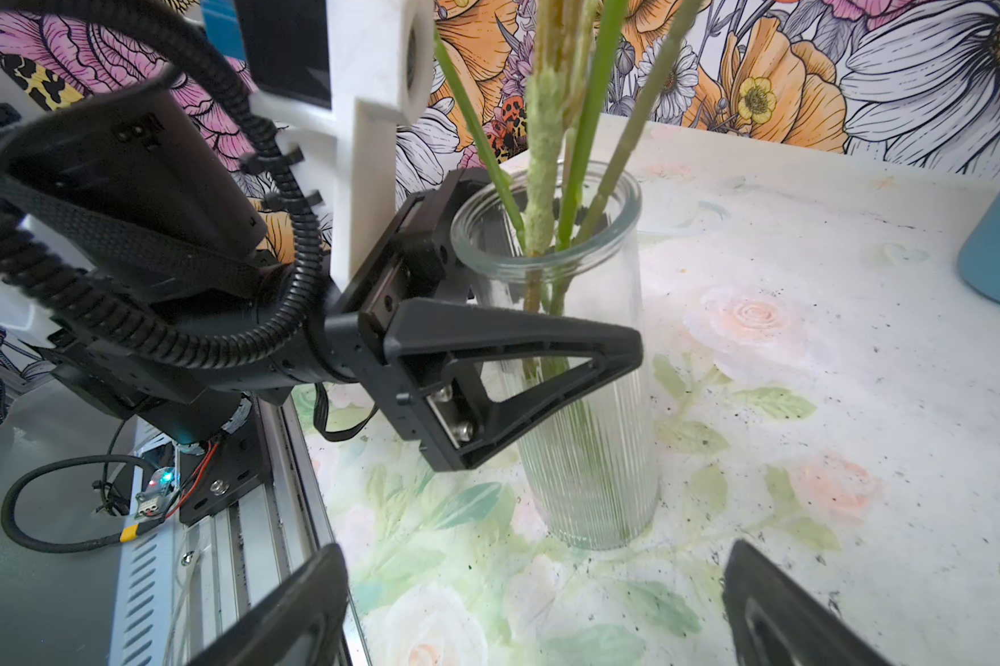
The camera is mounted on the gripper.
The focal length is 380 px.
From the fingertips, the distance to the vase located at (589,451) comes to 90 millimetres.
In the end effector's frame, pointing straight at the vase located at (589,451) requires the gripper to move down.
